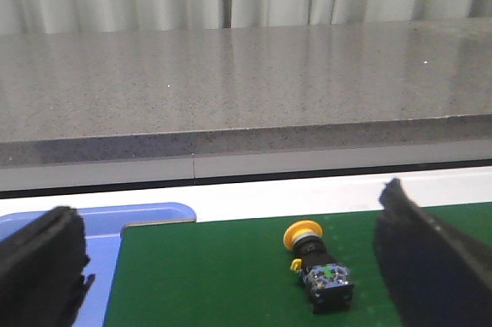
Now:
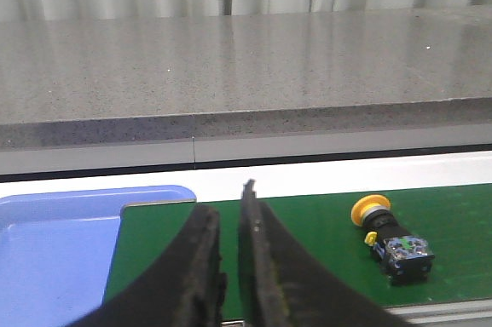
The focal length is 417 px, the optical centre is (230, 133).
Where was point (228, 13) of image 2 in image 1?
[227, 25]
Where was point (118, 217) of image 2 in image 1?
[118, 236]
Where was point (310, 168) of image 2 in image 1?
[309, 184]
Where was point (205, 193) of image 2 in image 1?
[205, 211]
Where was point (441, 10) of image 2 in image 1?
[438, 23]
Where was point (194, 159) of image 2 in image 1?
[194, 175]
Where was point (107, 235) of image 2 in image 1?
[108, 254]
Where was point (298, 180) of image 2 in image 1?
[298, 197]
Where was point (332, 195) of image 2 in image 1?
[331, 215]
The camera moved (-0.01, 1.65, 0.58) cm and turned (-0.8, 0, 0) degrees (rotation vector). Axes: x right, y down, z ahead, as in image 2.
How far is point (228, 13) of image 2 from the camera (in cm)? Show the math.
Match in image 1: (227, 25)
Lens distortion: small
Without the rotation = (227, 25) rotated by (0.8, 0, 0) degrees = (227, 19)
Disparity in y = 19 − 13 = 6 px, too small to triangulate
Estimated depth ≈ 121.9 cm
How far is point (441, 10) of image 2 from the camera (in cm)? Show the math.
Match in image 1: (438, 23)
Lens distortion: small
Without the rotation = (438, 23) rotated by (0.8, 0, 0) degrees = (439, 17)
Disparity in y = 17 − 10 = 7 px, too small to triangulate
Estimated depth ≈ 113.9 cm
